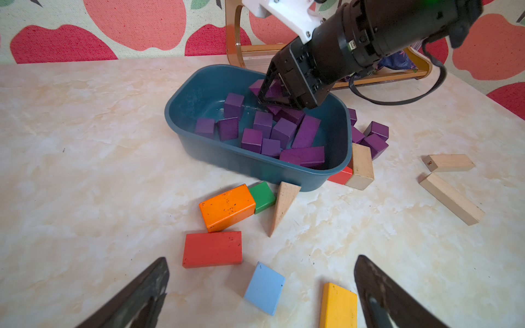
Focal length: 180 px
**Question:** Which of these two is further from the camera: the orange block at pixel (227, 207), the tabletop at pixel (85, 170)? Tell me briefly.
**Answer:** Looks like the tabletop.

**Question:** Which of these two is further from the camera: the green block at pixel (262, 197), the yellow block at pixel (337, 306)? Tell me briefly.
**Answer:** Looks like the green block.

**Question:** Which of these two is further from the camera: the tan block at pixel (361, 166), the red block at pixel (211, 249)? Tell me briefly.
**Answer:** Looks like the tan block.

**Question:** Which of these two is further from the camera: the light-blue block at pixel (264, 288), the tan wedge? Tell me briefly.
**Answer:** Looks like the tan wedge.

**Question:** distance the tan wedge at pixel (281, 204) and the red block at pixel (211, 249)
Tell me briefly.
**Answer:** About 0.088 meters.

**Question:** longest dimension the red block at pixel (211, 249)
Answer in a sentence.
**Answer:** It's about 0.059 meters long.

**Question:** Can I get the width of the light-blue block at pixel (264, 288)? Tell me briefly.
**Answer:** About 0.029 meters.

